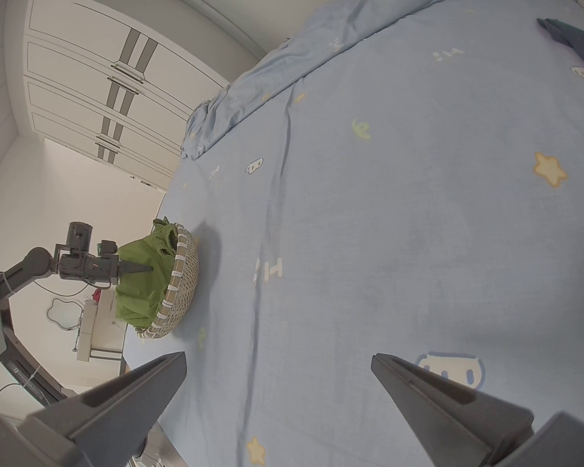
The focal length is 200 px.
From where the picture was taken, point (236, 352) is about 9.7in away.
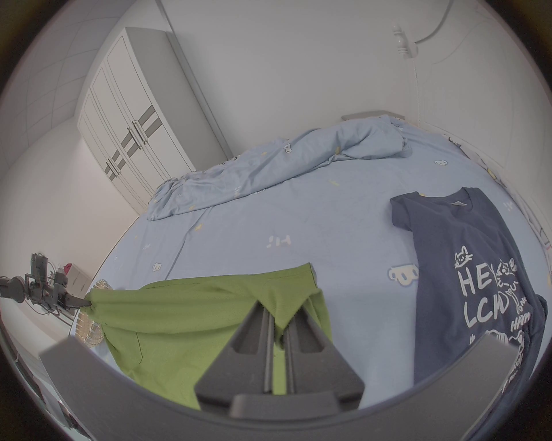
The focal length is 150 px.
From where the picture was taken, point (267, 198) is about 17.3in away.
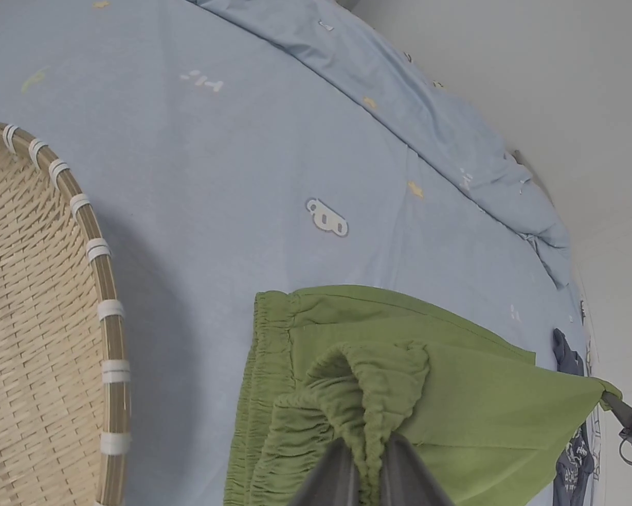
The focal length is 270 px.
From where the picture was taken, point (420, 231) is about 14.0in away.
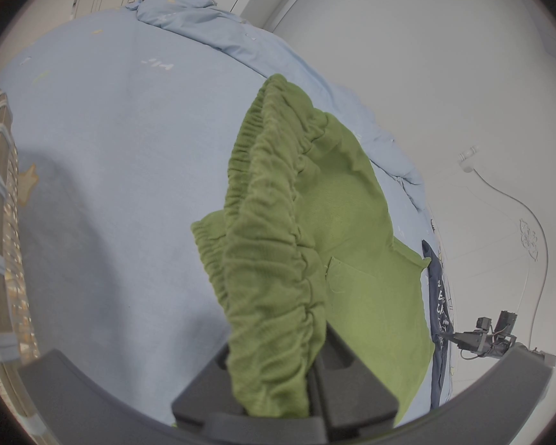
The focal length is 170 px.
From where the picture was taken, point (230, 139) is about 6.6in away.
